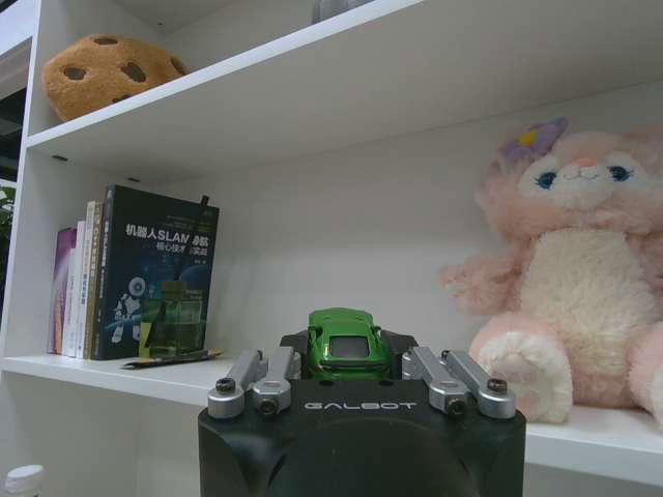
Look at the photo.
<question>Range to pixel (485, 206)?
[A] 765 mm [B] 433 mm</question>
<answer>B</answer>
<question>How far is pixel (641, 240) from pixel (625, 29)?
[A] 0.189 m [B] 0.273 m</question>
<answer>A</answer>
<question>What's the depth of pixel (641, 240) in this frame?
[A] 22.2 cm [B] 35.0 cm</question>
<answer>B</answer>
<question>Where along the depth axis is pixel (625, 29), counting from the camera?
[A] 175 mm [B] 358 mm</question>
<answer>B</answer>
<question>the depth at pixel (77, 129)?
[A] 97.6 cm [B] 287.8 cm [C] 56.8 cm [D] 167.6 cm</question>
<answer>C</answer>
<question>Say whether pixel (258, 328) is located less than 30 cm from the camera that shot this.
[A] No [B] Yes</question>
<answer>A</answer>
